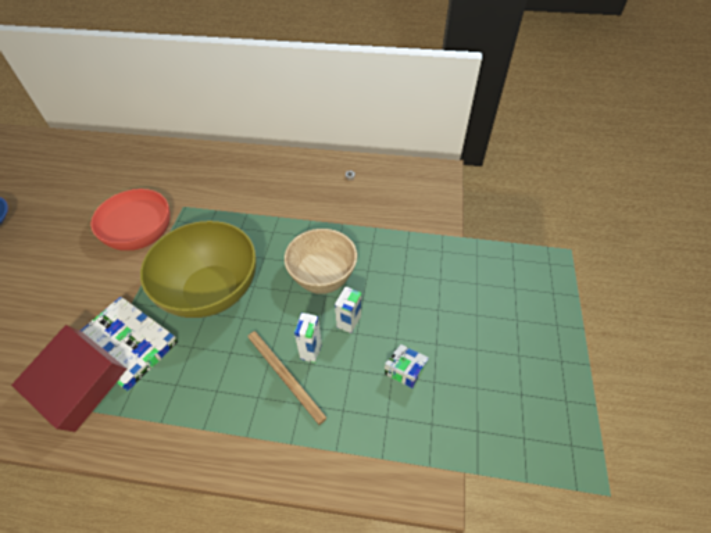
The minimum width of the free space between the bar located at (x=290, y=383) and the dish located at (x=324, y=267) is 92 mm.
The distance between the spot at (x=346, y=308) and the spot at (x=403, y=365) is 105 mm.
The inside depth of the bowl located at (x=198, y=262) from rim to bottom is 61 mm.
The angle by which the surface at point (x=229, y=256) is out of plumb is 47 degrees.
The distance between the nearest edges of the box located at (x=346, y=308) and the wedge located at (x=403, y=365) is 69 mm.
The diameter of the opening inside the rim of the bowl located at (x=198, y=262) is 154 mm.
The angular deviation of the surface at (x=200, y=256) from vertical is 48 degrees.
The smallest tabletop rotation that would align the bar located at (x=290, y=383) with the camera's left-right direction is 49 degrees.
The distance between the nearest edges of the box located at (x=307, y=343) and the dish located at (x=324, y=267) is 67 mm.
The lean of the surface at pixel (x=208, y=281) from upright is 90 degrees.
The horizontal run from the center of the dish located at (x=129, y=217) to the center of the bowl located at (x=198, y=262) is 201 mm.
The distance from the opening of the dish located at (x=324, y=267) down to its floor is 38 mm.
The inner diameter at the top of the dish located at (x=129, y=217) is 120 mm.
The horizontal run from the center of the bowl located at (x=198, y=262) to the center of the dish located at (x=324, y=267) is 173 mm.
